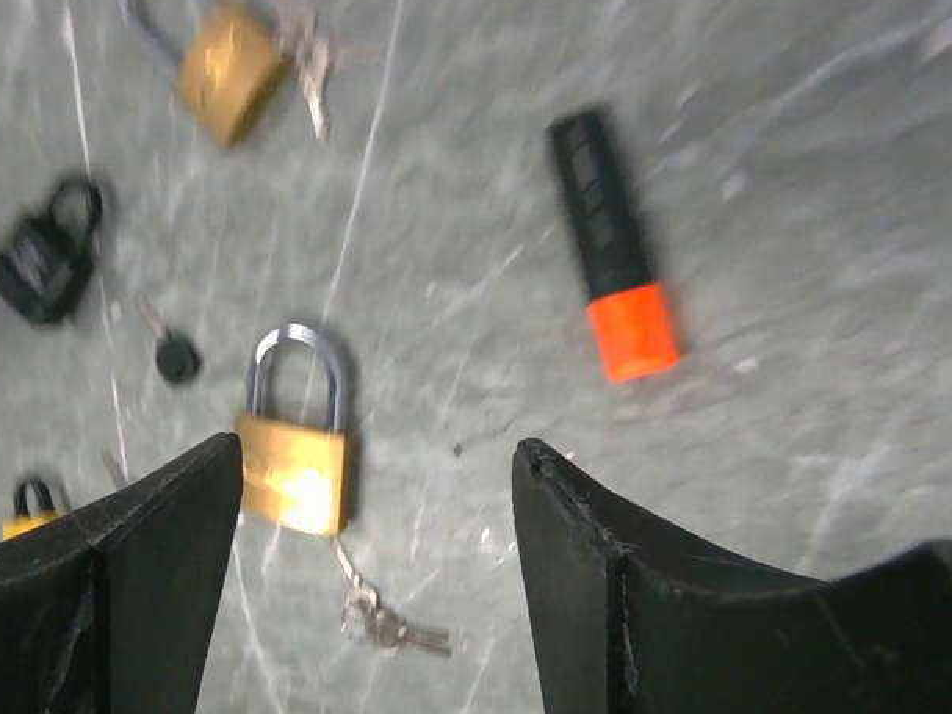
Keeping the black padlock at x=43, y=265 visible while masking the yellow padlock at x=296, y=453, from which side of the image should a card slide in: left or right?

Right.

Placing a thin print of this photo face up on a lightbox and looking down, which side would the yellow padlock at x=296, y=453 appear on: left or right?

Left.

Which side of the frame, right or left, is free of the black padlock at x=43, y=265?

Right.

